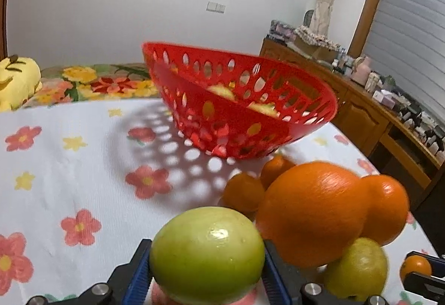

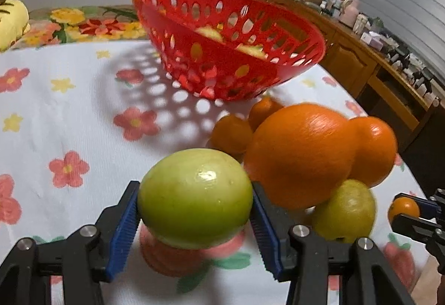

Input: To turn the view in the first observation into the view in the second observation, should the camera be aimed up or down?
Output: Down
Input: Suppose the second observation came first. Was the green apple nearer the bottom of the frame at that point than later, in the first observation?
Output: No
